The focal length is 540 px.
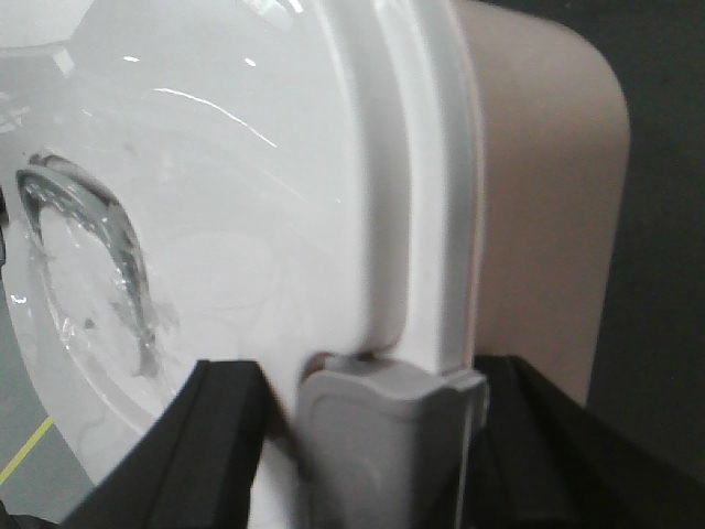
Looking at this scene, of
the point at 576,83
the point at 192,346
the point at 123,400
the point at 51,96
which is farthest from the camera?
the point at 123,400

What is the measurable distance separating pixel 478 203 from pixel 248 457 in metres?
0.05

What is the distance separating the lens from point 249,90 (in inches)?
3.95

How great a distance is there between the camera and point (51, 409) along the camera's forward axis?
336 millimetres

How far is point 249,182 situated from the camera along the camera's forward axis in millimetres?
108

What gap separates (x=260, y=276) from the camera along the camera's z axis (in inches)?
4.46

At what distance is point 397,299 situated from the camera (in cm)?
8.8

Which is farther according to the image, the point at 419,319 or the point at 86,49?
the point at 86,49

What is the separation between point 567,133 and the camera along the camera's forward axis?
97 mm

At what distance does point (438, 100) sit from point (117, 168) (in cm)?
10.0

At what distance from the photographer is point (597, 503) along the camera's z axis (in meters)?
0.07

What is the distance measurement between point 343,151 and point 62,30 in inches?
4.76

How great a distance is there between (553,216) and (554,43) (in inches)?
1.28

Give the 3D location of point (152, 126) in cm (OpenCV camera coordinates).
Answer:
(-4.5, -2.7, 12.2)

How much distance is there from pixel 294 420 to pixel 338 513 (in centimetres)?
1.7

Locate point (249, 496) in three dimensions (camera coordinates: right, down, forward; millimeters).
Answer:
(-17, 41, 90)

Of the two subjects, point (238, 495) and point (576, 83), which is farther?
point (576, 83)

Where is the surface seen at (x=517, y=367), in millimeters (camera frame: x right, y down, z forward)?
(29, 21, 97)

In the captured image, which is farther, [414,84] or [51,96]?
[51,96]

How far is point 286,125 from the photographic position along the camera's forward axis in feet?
0.31

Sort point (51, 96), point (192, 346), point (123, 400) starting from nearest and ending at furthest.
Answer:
point (192, 346) → point (51, 96) → point (123, 400)

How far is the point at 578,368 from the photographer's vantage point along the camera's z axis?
13.0 cm
